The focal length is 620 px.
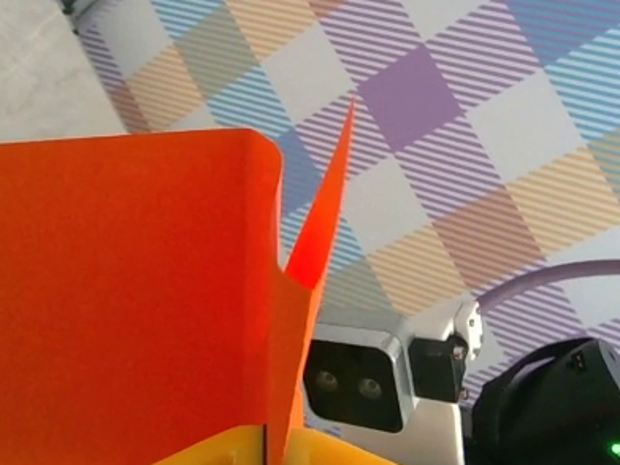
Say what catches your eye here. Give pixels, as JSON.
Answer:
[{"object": "paper plane", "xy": [8, 337]}]

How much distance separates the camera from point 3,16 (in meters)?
0.642

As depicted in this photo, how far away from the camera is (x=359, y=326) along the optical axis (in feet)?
0.779

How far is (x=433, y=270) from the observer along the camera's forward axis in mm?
728

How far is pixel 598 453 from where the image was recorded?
27.1 centimetres

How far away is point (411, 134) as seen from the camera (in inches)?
27.95

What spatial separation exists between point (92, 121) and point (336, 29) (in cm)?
29.8

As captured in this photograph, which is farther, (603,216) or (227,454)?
(603,216)

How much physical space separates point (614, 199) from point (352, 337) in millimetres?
518

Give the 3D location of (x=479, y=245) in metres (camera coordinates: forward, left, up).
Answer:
(0.706, -0.188, -0.014)

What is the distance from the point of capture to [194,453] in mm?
79

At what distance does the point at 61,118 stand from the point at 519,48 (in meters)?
0.487

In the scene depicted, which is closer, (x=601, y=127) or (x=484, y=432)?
(x=484, y=432)

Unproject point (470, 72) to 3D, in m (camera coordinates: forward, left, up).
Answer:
(0.678, -0.171, 0.172)

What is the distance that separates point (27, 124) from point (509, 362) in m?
0.570

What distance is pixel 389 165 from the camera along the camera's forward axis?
0.724m

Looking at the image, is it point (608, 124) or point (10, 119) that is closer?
point (10, 119)

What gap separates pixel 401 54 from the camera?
0.699 metres
